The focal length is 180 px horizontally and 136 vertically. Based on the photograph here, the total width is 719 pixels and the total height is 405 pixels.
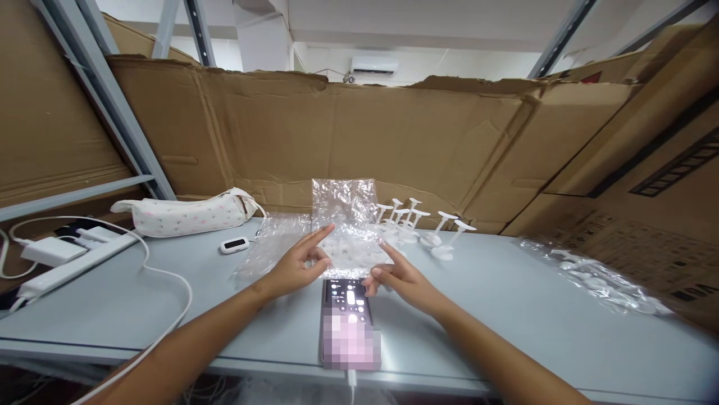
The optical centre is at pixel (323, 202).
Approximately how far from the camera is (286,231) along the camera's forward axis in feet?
1.55

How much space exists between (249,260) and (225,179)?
0.33 meters

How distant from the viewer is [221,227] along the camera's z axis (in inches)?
19.33

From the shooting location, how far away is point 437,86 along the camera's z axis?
0.37 metres

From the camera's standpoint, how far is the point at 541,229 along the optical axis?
0.54 metres

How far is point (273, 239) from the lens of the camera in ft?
1.47

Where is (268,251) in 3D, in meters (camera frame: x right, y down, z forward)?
(-0.127, 0.149, 0.408)

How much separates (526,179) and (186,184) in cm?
94.4

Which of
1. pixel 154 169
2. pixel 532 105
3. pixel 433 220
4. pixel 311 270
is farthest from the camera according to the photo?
pixel 433 220

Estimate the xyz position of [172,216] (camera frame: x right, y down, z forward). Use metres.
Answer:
(-0.347, 0.041, 0.407)

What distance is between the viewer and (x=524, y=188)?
47.2 cm

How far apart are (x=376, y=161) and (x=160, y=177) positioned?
1.959ft

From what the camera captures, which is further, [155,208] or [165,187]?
[165,187]

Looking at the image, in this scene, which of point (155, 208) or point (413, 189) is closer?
point (155, 208)

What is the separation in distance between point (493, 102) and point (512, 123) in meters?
0.08

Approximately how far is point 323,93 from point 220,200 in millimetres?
405

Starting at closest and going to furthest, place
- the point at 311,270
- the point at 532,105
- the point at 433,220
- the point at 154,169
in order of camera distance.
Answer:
the point at 311,270 → the point at 532,105 → the point at 154,169 → the point at 433,220

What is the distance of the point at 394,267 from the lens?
0.29 meters

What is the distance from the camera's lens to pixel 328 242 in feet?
1.40

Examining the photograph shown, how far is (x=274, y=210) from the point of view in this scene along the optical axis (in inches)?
22.35

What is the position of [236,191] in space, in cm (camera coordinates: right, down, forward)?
(-23.3, -4.1, 47.2)

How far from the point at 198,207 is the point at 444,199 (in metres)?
0.66
